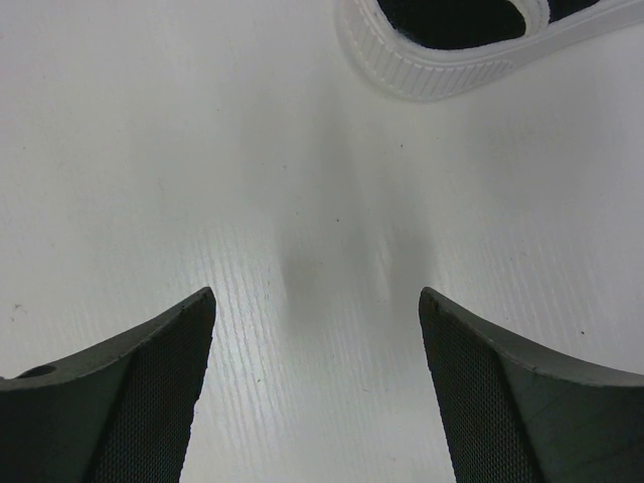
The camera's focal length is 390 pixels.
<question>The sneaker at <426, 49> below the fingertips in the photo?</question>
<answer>No.</answer>
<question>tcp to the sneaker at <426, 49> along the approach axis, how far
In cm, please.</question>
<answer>7.0 centimetres in the pointing direction.</answer>
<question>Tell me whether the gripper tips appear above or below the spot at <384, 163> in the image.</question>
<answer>The gripper tips appear below the spot at <384, 163> in the image.</answer>
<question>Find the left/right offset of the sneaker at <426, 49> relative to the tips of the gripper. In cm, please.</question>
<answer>About 4.2 centimetres to the right, I think.</answer>
